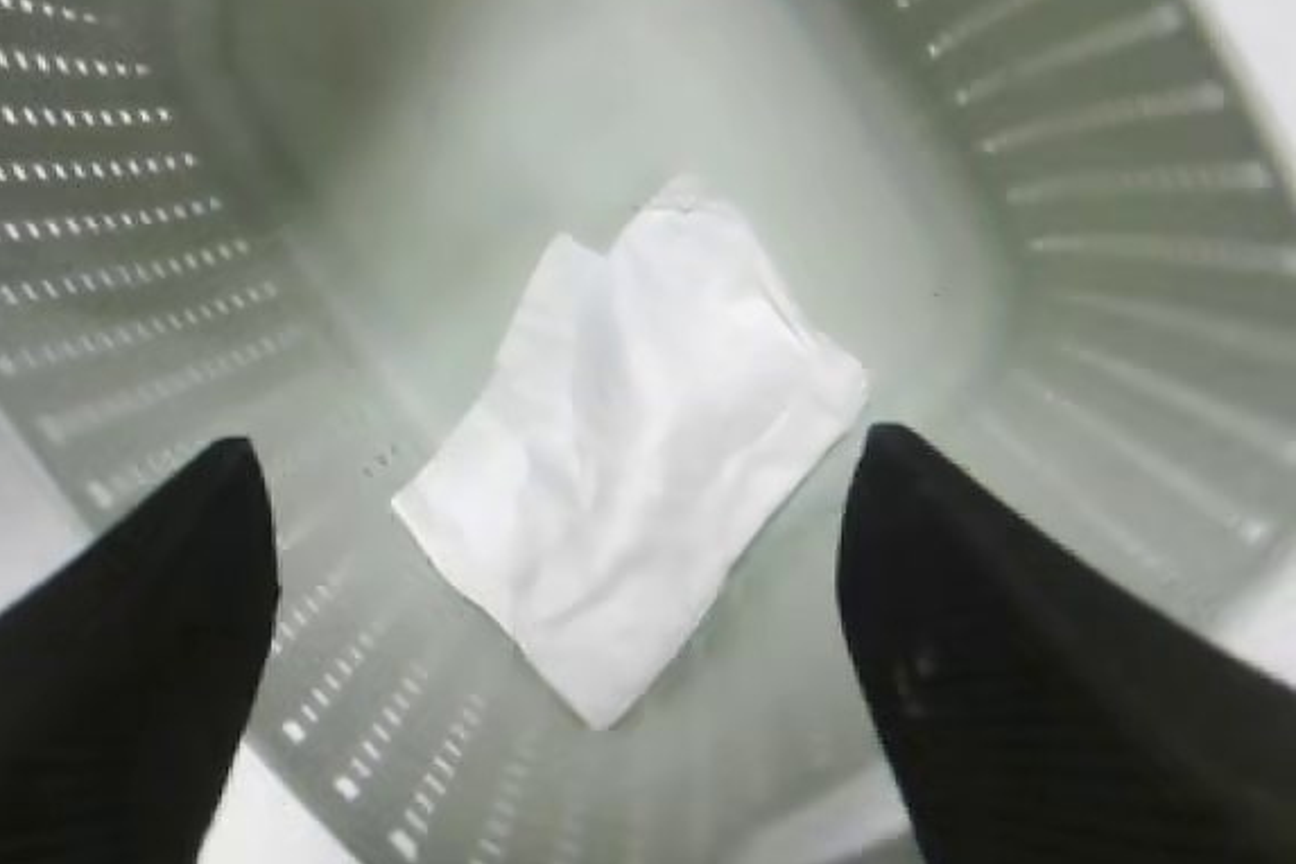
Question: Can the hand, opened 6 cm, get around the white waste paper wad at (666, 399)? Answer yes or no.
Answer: no

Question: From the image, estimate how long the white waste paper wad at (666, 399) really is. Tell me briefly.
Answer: Best guess, 11.4 cm.

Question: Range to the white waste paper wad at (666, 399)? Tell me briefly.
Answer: 28.3 cm from the camera.

